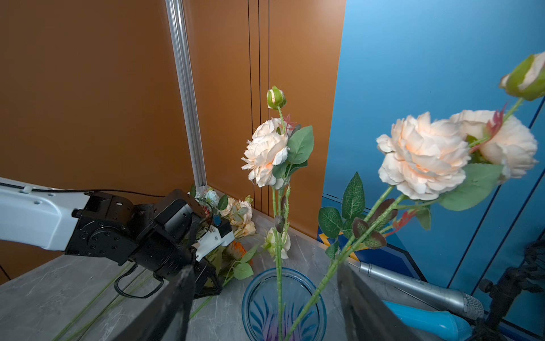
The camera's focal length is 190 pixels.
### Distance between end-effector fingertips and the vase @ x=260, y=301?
approx. 19.9 cm

